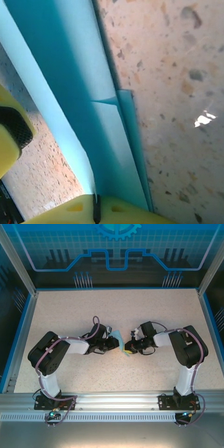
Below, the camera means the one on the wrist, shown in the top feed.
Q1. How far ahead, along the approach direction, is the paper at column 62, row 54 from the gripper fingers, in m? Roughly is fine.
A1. 0.01m.

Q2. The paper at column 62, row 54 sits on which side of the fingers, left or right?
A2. Left.

